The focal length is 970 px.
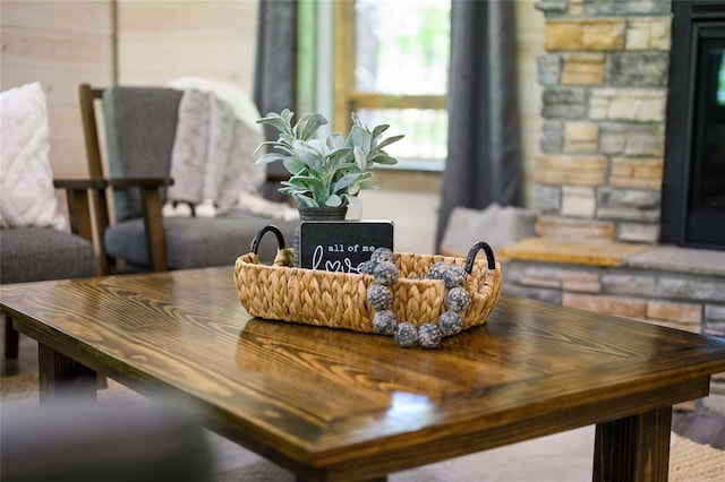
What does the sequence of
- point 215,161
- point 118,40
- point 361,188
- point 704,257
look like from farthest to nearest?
1. point 118,40
2. point 215,161
3. point 704,257
4. point 361,188

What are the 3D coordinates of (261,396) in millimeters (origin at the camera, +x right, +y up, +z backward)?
(-130, -200, -1249)

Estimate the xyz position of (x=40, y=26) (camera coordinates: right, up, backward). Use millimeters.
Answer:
(-1304, 869, -3936)

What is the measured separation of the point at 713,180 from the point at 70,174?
2.59 m

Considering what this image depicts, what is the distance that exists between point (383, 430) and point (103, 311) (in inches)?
34.4

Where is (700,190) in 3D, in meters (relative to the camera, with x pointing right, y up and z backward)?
(1.10, 0.16, -3.17)

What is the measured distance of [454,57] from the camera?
387 cm

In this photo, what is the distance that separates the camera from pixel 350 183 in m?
1.82

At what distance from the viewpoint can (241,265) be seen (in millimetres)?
1766

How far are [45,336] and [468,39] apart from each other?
98.6 inches

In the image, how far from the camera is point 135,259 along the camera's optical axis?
3191 mm

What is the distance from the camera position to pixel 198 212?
350 cm

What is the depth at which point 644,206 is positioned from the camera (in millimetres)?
3209

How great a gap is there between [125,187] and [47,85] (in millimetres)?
996

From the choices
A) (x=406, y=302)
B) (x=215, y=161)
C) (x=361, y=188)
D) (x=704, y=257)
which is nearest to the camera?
(x=406, y=302)

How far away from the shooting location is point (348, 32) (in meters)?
4.52

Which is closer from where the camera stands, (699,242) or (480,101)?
(699,242)

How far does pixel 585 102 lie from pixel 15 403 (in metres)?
2.00

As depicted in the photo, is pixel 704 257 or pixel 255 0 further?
pixel 255 0

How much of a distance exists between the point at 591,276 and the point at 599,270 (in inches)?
1.2

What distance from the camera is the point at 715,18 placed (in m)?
3.06

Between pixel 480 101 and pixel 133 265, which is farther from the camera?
pixel 480 101

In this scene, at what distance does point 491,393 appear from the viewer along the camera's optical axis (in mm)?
1281
